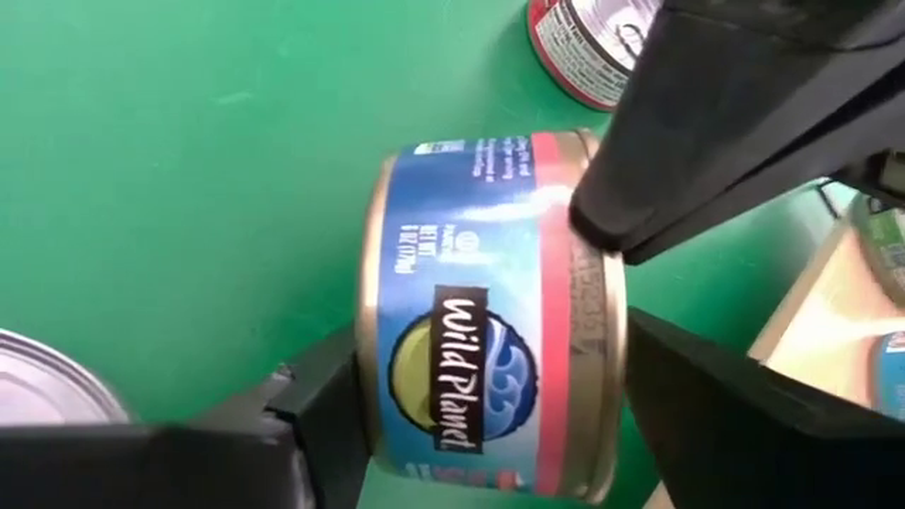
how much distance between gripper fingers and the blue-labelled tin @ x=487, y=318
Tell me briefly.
The gap between the jaw tips and the blue-labelled tin @ x=487, y=318 is about 3.2 centimetres.
